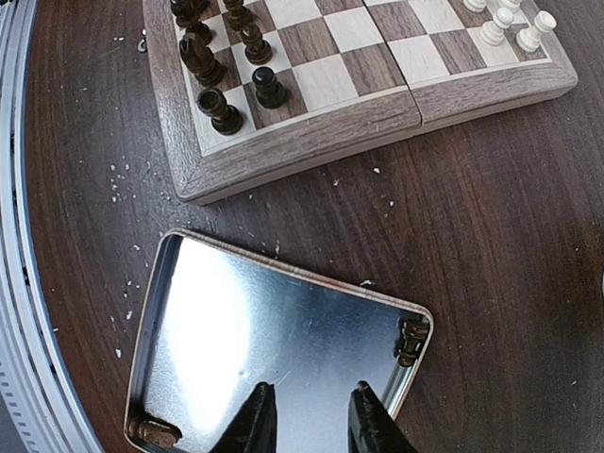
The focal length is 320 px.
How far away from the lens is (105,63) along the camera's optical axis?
205mm

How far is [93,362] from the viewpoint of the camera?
0.629 ft

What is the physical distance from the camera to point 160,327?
18.8 cm

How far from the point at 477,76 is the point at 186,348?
9.77 inches

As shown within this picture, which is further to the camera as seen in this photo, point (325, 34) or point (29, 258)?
point (29, 258)

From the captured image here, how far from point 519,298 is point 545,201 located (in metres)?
0.07

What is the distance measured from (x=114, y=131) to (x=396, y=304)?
0.736ft

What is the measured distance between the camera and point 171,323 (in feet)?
0.61

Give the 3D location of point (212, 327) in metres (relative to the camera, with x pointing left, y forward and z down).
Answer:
(0.058, 0.186, 0.064)

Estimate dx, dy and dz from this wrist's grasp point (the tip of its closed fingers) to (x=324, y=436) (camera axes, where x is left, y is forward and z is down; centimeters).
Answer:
(-1.0, 8.5, 8.4)

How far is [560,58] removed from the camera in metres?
0.16

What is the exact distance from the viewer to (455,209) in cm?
18.3

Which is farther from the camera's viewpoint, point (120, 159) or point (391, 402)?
point (120, 159)

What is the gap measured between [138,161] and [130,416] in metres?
0.18

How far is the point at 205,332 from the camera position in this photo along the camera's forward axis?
0.19 meters

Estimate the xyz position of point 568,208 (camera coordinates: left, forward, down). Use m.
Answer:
(-0.189, 0.178, -0.012)

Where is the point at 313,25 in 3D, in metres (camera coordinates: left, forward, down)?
(-0.004, 0.169, -0.120)

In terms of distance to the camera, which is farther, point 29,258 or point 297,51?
point 29,258

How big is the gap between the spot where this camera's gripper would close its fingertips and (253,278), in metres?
0.10

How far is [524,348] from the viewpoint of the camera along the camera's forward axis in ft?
0.57

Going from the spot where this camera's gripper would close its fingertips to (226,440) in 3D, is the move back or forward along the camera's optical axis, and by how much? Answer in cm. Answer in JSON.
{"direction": "back", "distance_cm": 3.2}

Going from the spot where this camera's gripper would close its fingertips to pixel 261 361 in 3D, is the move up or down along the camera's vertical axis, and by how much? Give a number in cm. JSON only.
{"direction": "down", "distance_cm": 3.0}

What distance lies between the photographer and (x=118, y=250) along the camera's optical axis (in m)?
0.20

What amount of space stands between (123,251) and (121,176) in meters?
0.05

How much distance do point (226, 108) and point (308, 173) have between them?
0.215 feet
